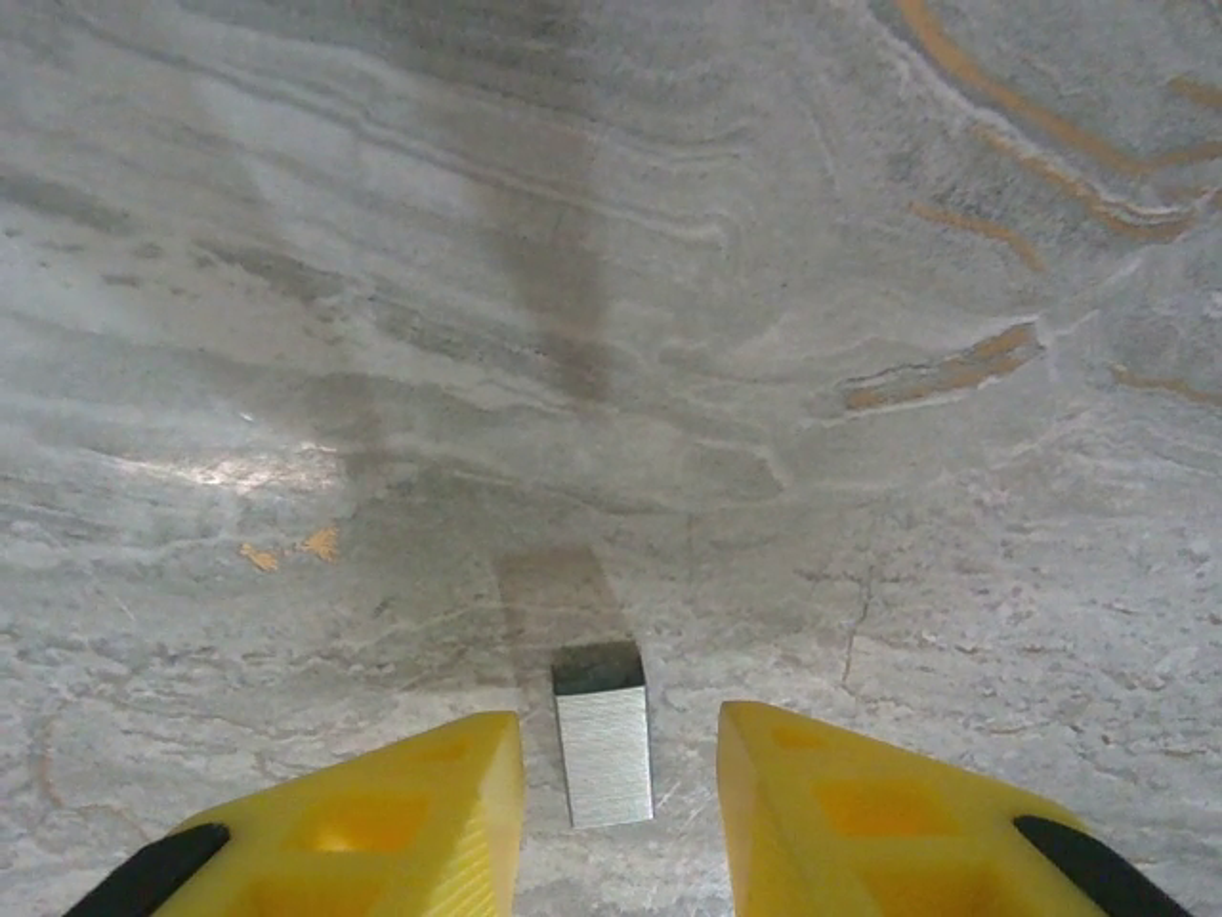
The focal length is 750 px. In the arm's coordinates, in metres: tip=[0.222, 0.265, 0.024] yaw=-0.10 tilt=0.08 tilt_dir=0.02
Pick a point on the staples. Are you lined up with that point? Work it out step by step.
Staples: pixel (606, 755)
Spot straight below the gripper: (613, 676)
Gap right in the picture ~ 0.000 m
Gap up in the picture ~ -0.015 m
Picture right, in the arm's axes = (cos(yaw), sin(yaw)) = (cos(-0.10), sin(-0.10)) = (0.995, -0.100)
Picture up, in the arm's axes = (-sin(yaw), cos(yaw)) = (0.100, 0.995)
Move = gap right * picture right + gap up * picture up = 0.000 * (0.995, -0.100) + (-0.015) * (0.100, 0.995) = (-0.002, -0.015) m
Goal = tip + move = (0.222, 0.265) + (-0.002, -0.015) = (0.220, 0.250) m
Length of the move = sqrt((-0.002)**2 + (-0.015)**2) = 0.015 m
Lined up (within 0.02 m)? 0.015 < 0.02, so yes
